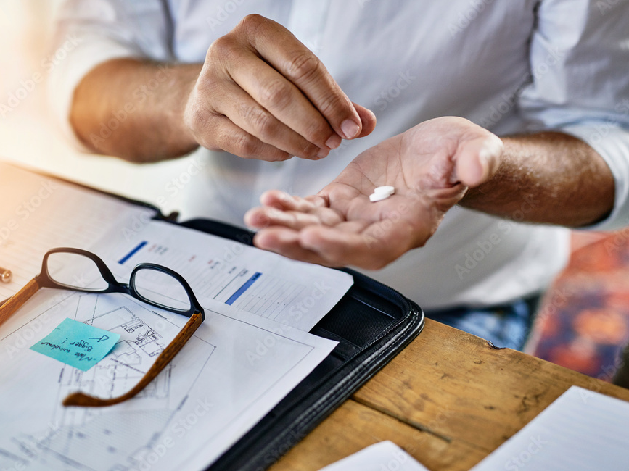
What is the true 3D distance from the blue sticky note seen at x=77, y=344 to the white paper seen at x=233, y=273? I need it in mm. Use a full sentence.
The vector from the blue sticky note seen at x=77, y=344 to the white paper seen at x=233, y=273 has a length of 146 mm.
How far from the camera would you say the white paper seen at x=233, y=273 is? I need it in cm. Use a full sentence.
The white paper seen at x=233, y=273 sits 56.5 cm from the camera.
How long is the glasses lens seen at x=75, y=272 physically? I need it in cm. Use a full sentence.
From one end to the other, the glasses lens seen at x=75, y=272 is roughly 5.8 cm.
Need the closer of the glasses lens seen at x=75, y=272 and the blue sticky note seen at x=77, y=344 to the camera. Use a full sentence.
From the camera's viewpoint, the closer of the glasses lens seen at x=75, y=272 and the blue sticky note seen at x=77, y=344 is the blue sticky note.
